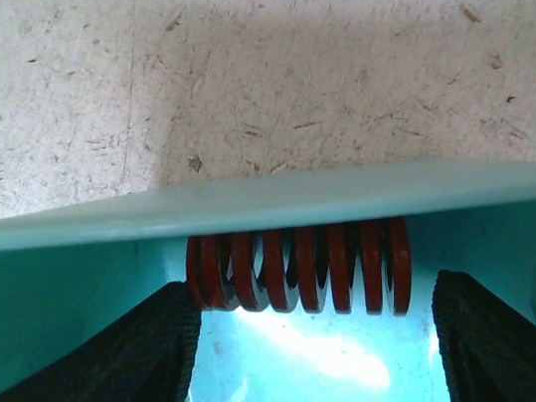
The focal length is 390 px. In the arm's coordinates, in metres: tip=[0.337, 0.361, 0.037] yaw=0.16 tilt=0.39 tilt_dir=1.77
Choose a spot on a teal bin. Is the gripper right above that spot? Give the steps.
Teal bin: at (256, 357)
Going straight down, the gripper lands at: (311, 294)
Gap right in the picture: about -0.019 m
Gap up in the picture: about -0.030 m
Picture right, in the arm's axes = (cos(yaw), sin(yaw)) = (cos(0.16), sin(0.16)) = (0.987, 0.159)
Picture up, in the arm's axes = (-sin(yaw), cos(yaw)) = (-0.159, 0.987)
Move = gap right * picture right + gap up * picture up = -0.019 * (0.987, 0.159) + (-0.030) * (-0.159, 0.987) = (-0.014, -0.033) m
New position = tip + move = (0.337, 0.361) + (-0.014, -0.033) = (0.323, 0.328) m
Distance to move = sqrt((-0.014)^2 + (-0.033)^2) = 0.036 m
Lined up (within 0.02 m)? 0.036 >= 0.02, so no
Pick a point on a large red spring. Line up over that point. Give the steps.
Large red spring: at (300, 258)
Going straight down, the gripper lands at: (311, 294)
Gap right in the picture: about -0.002 m
Gap up in the picture: about 0.011 m
Picture right, in the arm's axes = (cos(yaw), sin(yaw)) = (cos(0.16), sin(0.16)) = (0.987, 0.159)
Picture up, in the arm's axes = (-sin(yaw), cos(yaw)) = (-0.159, 0.987)
Move = gap right * picture right + gap up * picture up = -0.002 * (0.987, 0.159) + 0.011 * (-0.159, 0.987) = (-0.004, 0.011) m
New position = tip + move = (0.337, 0.361) + (-0.004, 0.011) = (0.333, 0.372) m
Distance to move = sqrt((-0.004)^2 + 0.011^2) = 0.012 m
Lined up before moving (within 0.02 m)? 0.012 < 0.02, so yes
